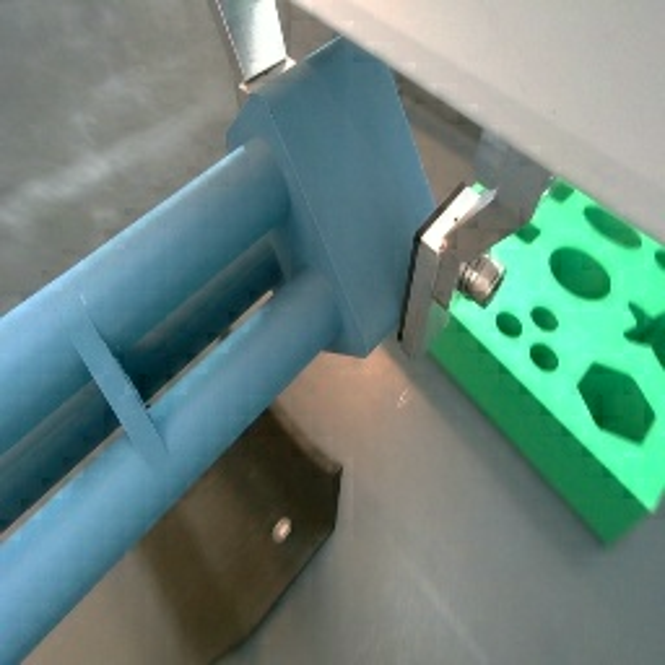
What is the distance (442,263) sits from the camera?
118 mm

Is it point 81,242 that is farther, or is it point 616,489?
point 81,242

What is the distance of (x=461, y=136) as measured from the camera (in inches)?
21.84

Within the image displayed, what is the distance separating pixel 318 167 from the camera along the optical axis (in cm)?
12.7

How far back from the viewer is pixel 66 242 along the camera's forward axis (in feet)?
1.24

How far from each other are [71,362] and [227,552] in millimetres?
201

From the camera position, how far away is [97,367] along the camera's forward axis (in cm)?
10.3

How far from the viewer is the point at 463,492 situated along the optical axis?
0.31 meters

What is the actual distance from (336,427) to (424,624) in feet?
0.40

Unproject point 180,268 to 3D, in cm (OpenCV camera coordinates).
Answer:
(-4.1, -1.3, 11.4)

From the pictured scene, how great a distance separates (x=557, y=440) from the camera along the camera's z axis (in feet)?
0.95

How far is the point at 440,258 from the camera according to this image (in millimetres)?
117

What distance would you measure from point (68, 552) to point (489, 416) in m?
0.31

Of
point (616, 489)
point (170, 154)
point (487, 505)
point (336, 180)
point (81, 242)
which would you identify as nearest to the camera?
point (336, 180)

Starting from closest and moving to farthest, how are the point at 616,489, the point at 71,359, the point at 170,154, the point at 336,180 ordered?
the point at 71,359 → the point at 336,180 → the point at 616,489 → the point at 170,154

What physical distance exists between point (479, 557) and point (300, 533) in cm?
12.7

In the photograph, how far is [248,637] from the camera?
0.25m

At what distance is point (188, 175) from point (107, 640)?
33.0cm

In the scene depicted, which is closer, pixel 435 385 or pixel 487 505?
pixel 487 505

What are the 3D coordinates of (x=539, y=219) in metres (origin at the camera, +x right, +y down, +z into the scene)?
(0.207, -0.082, 0.390)

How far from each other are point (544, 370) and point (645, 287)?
0.12 m

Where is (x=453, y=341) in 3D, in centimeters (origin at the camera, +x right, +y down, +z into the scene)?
(10.7, 0.6, 33.7)
